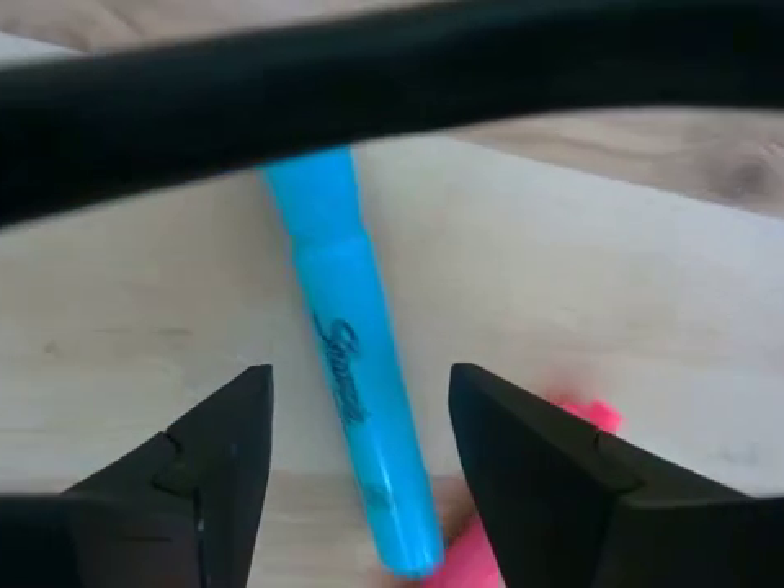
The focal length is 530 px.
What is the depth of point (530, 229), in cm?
12.7
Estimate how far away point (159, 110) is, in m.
0.101
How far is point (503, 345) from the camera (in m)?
0.138
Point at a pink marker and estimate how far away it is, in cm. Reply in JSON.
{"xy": [469, 564], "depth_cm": 14.8}
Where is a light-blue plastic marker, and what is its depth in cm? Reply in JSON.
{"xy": [312, 178], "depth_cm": 10.3}
